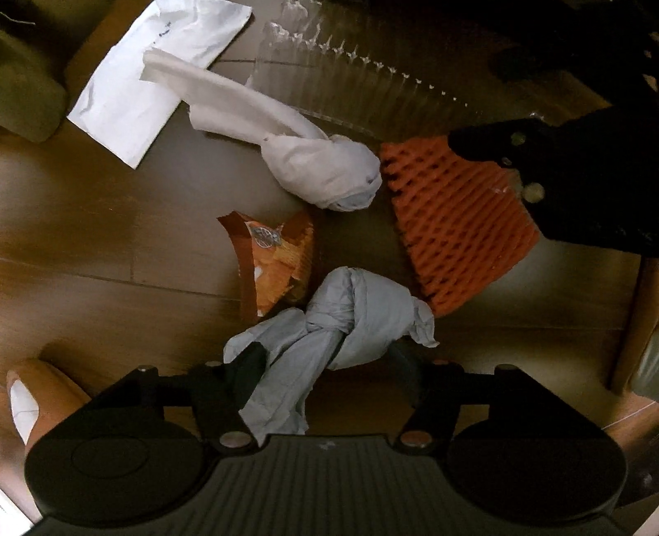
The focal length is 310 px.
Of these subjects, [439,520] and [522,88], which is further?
[522,88]

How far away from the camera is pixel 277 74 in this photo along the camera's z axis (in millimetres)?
148

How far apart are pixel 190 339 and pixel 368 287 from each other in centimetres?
11.6

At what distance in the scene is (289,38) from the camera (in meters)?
0.143

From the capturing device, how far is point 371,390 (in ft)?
0.630

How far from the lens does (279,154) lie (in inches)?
4.84

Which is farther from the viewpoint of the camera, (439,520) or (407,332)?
(407,332)

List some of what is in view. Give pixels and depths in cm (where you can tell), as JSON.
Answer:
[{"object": "orange foam net", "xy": [457, 223]}, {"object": "orange snack wrapper", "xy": [275, 260], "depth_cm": 12.9}, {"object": "clear plastic tray", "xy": [350, 74]}, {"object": "white knotted bag", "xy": [312, 165], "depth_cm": 12.3}]

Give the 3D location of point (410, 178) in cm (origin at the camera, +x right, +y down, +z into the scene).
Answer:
(4.5, -5.2, 15.8)

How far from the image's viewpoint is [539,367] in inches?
8.06

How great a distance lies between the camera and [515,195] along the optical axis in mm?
163

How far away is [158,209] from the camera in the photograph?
15.8 centimetres

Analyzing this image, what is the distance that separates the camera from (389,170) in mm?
157

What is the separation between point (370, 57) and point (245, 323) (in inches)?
6.97

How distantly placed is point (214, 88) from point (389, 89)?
0.099 metres

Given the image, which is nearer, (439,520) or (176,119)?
(439,520)

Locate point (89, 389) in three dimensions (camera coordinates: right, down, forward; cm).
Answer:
(-18.8, 9.1, 17.7)

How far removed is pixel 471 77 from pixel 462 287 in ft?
0.457
